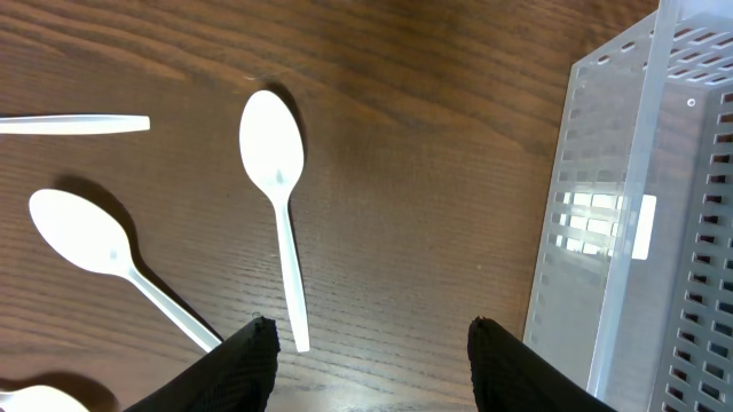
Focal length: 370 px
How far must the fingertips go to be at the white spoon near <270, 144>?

0.164 m

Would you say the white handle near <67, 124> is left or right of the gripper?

left

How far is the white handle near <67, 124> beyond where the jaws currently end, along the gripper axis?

0.153 m

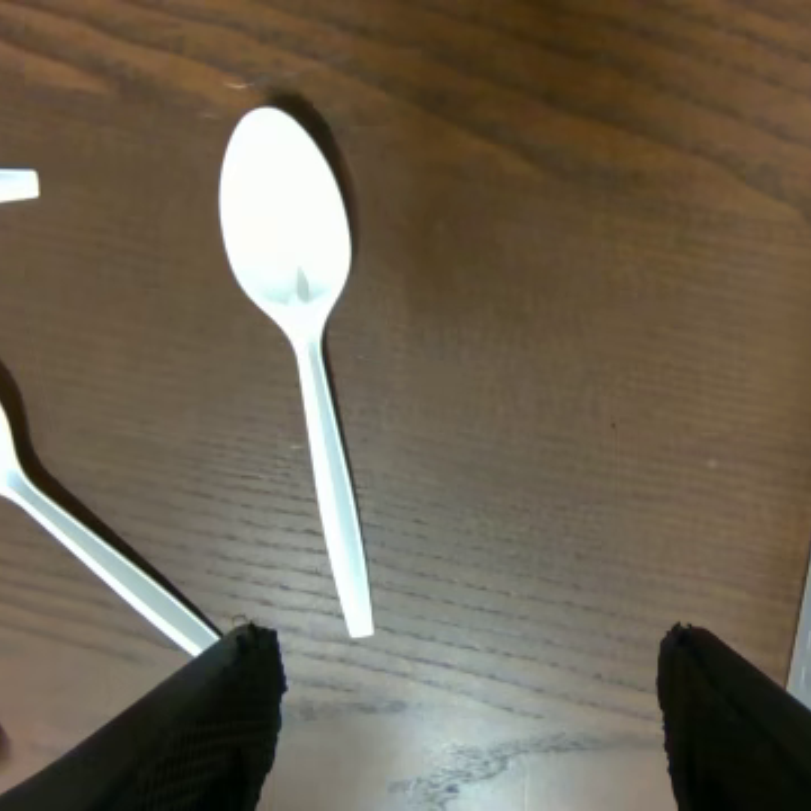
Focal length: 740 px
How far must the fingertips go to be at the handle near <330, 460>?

0.151 m

